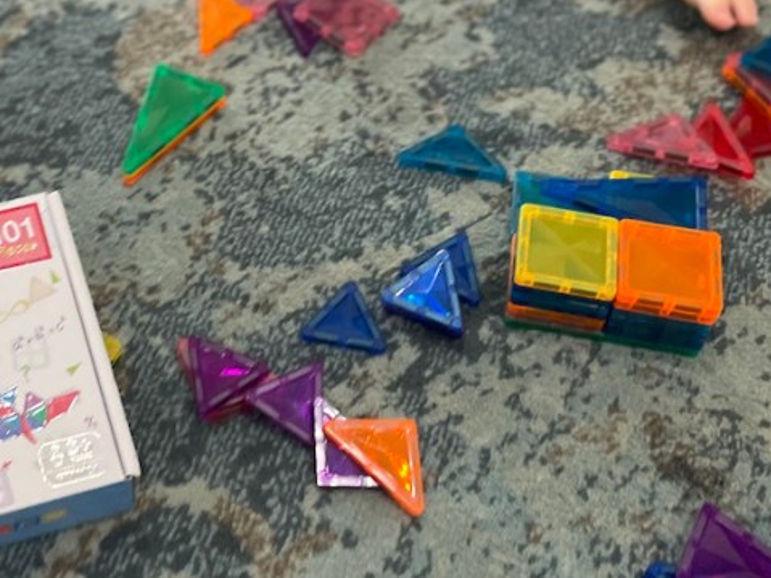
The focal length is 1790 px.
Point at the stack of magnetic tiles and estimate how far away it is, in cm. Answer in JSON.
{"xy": [617, 260], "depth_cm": 119.3}
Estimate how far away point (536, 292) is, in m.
1.205
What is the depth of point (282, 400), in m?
1.197
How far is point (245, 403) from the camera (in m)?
1.204
